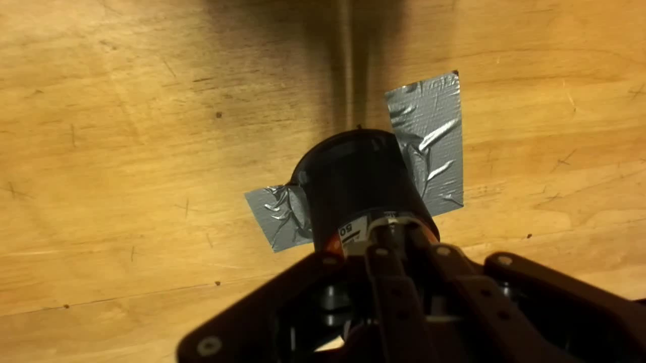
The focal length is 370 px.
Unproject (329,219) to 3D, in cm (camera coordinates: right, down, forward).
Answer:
(0.3, 2.1, 21.7)

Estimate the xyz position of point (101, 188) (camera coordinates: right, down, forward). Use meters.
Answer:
(-0.155, 0.003, 0.258)

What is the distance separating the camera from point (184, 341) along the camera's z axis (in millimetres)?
86

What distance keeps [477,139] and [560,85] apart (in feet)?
0.202

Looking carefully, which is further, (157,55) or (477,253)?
(477,253)

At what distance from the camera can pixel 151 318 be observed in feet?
1.164

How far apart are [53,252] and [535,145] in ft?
1.244

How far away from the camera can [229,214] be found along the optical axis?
28.6cm

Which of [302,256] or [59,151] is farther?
[302,256]

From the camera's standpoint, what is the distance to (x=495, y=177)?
294 millimetres

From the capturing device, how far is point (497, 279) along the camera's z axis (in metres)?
0.114

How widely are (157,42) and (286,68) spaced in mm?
71

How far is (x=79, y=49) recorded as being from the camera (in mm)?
200

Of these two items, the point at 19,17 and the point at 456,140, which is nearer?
the point at 19,17

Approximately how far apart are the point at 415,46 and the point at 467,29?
0.031 metres

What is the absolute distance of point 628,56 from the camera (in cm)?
24.0

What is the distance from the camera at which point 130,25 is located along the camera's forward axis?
19.5 centimetres
